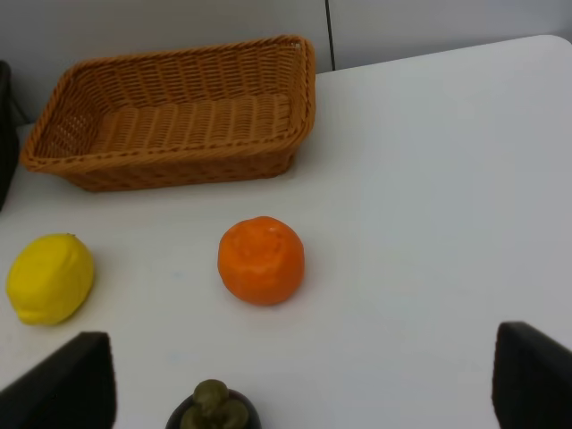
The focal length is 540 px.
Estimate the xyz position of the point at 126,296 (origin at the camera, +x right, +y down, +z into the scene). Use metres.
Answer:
(-0.139, 0.069, 0.476)

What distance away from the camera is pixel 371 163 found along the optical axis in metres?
0.535

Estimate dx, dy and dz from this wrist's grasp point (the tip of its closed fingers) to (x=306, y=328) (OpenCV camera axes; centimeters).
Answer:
(1.3, 5.7, 30.7)

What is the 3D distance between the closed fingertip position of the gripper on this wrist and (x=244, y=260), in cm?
30.0

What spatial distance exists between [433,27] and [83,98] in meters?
0.424

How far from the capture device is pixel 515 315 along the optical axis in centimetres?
40.6

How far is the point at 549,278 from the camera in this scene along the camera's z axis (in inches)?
16.62

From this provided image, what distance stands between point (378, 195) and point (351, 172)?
0.041 meters

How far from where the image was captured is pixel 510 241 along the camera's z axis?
1.473ft

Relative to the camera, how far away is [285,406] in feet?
1.275

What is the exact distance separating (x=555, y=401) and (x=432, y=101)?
525 millimetres

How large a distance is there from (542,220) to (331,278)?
18.4 cm

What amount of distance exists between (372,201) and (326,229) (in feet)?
0.172

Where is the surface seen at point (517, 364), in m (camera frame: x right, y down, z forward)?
(0.046, 0.029, 0.108)

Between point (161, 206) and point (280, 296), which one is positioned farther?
point (161, 206)

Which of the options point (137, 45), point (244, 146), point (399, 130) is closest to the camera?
point (244, 146)

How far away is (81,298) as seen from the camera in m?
0.467

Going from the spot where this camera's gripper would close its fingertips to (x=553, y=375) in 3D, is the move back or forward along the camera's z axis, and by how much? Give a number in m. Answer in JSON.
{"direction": "back", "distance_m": 0.025}

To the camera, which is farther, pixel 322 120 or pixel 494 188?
pixel 322 120

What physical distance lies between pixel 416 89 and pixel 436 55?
0.205 feet

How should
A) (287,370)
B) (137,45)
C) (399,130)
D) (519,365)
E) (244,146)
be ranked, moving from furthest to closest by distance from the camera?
(137,45), (399,130), (244,146), (287,370), (519,365)

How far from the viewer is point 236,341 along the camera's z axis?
42.9cm

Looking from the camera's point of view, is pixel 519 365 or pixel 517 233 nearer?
pixel 519 365

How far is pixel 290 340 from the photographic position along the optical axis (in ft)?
1.384

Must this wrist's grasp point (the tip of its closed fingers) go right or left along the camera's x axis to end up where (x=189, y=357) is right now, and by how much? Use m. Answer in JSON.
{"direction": "left", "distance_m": 0.079}

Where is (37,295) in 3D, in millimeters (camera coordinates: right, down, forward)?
(-194, 61, 429)

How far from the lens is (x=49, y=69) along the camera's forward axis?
2.248ft
